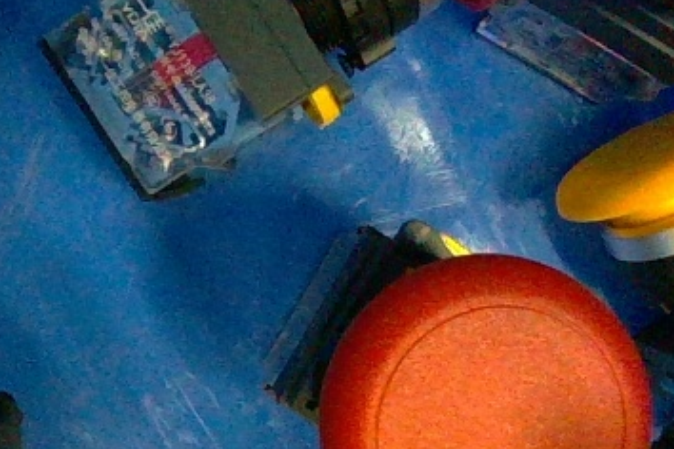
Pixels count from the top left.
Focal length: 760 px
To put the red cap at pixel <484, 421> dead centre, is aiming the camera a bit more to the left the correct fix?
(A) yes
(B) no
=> B
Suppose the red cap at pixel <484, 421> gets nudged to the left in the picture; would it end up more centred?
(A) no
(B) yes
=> B
